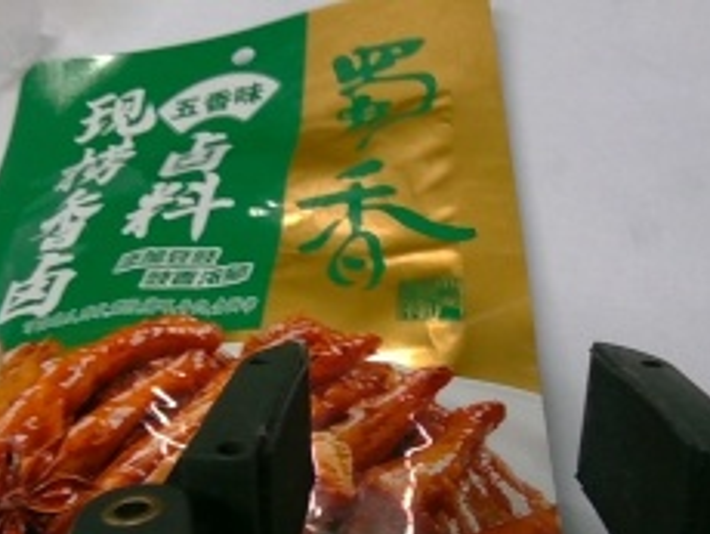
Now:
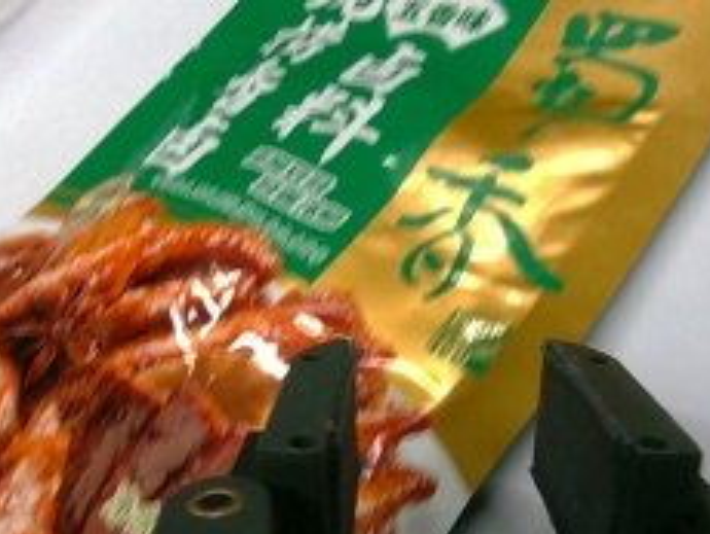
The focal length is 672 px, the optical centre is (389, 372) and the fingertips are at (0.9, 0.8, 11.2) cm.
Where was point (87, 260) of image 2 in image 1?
[0, 426]
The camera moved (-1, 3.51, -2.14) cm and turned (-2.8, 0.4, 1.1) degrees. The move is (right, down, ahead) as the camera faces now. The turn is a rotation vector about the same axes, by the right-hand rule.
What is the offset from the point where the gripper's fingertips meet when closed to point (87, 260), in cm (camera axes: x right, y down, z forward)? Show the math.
In image 1: (0, 426)
Lens distortion: small
Without the rotation = (0, 426) rotated by (2.8, -0.4, -1.1) degrees = (-4, 401)
Shift in y = 401 − 260 = 141 px
Pixels from centre = 401 − 372 = 29 px
Depth = (focal length × move down − pixels from centre × move ahead) ÷ shift = (672 × 3.51 − 29 × (-2.14)) ÷ 141 = (2358.72 − (-62.06)) ÷ 141 = 2420.78 ÷ 141 = 17.2 cm
Right of the camera = (x − centre x) × depth ÷ focal length = (87 − 389) × 17.2 ÷ 672 = -7.7 cm
Down from the camera = (y − centre y) × depth ÷ focal length = (260 − 372) × 17.2 ÷ 672 = -2.9 cm
From the fingertips = (right, down, depth) − fingertips = (-7.7, -2.9, 17.2) − (0.9, 0.8, 11.2) = (-8.6, -3.7, 6.0) cm
Between the fingers? no
